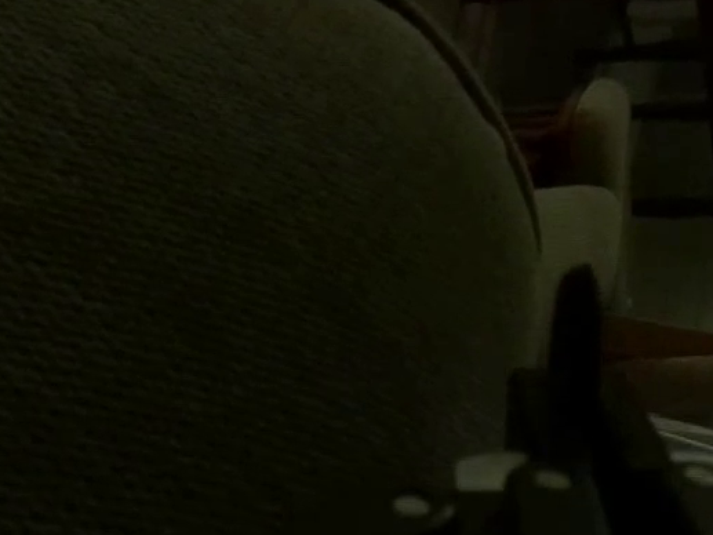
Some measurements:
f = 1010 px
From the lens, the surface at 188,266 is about 0.219 metres away.
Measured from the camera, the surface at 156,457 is 0.196 metres away.
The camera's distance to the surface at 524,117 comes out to 1.791 metres.
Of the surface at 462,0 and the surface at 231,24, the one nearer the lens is the surface at 231,24.
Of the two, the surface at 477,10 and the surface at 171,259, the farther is the surface at 477,10.
